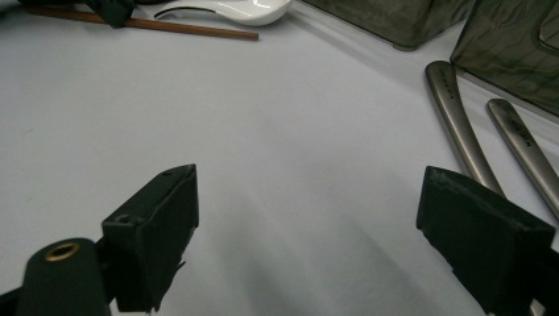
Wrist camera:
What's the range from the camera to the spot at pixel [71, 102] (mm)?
193
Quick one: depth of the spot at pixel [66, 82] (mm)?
208
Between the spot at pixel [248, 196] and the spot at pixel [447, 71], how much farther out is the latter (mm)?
36
